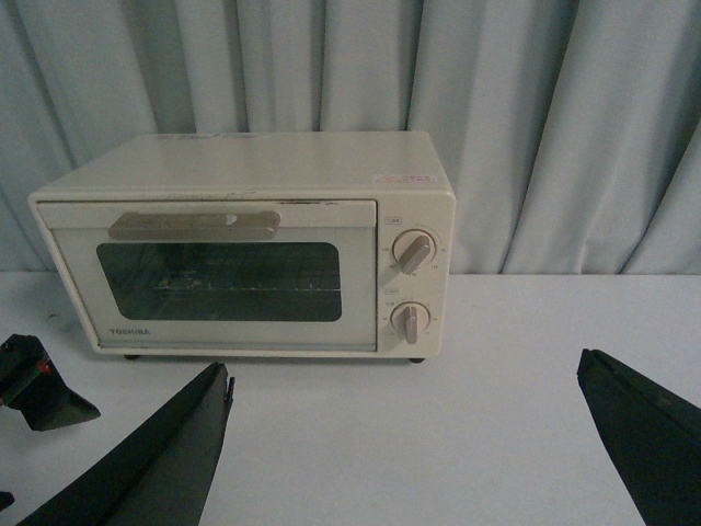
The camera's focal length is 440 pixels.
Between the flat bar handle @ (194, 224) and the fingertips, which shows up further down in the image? The fingertips
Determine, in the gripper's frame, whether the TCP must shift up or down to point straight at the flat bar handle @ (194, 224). Down
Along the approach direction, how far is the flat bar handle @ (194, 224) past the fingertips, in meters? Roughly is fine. 0.25 meters
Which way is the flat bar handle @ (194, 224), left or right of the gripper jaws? Left
